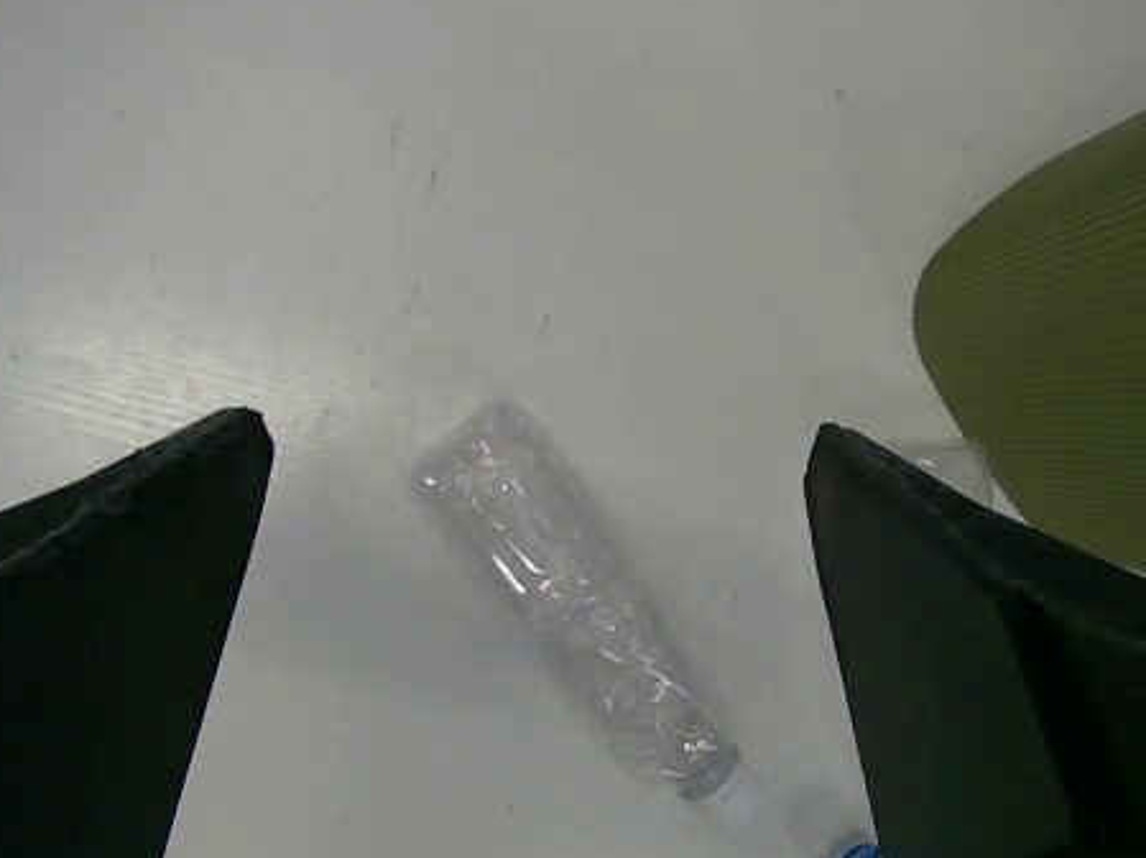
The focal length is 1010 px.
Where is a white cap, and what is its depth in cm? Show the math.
Pixel: (731, 805)
Edges: (710, 817), (758, 780)
Apparent span = √((758 − 710)² + (817 − 780)²) = 61 px
Physical span ≈ 2.9 cm
Depth = focal length × physical span / apparent span = 1010 × 2.9 / 61 = 48.0 cm
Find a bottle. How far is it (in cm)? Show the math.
Pixel: (498, 486)
Edges: (457, 431), (747, 817)
Apparent span = √((747 − 457)² + (817 − 431)²) = 483 px
Physical span ≈ 22.9 cm
Depth = focal length × physical span / apparent span = 1010 × 22.9 / 483 = 47.9 cm
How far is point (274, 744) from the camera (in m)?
0.43
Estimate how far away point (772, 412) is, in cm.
50.5
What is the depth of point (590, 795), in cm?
45.6
